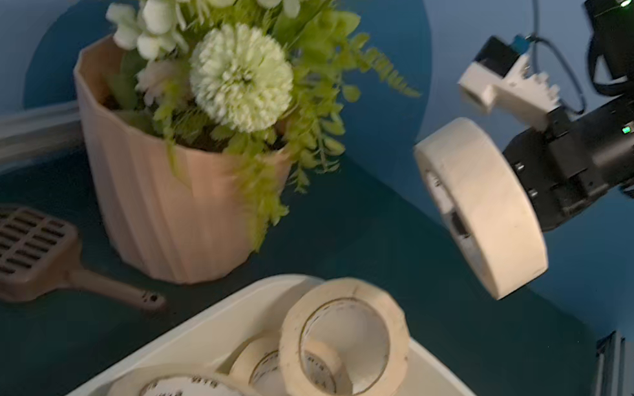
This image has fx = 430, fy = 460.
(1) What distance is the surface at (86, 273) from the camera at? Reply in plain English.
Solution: I'd say 18.1in.
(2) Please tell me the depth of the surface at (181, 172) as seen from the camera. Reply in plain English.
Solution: It's about 14.8in away.
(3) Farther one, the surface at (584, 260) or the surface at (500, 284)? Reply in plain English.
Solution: The surface at (584, 260) lies farther out.
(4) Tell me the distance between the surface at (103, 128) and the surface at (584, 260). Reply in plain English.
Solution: Close to 23.5in.
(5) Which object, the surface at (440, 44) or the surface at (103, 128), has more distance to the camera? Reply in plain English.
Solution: I'd go with the surface at (440, 44).
